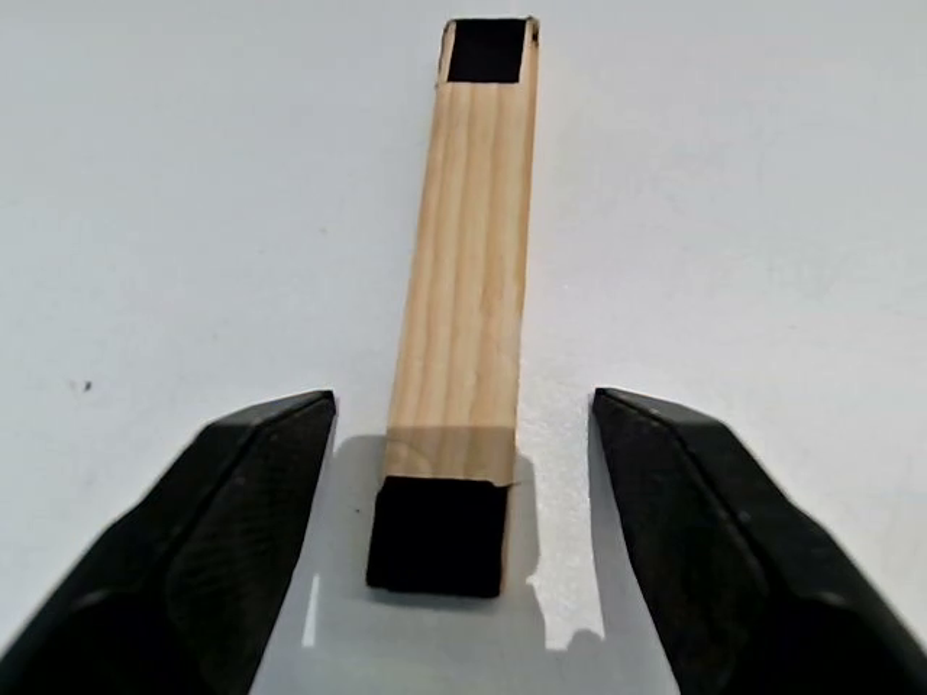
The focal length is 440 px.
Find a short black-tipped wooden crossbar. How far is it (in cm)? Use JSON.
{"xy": [464, 246], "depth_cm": 10.0}
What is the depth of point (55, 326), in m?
0.115
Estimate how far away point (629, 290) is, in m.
0.110
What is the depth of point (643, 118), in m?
0.123
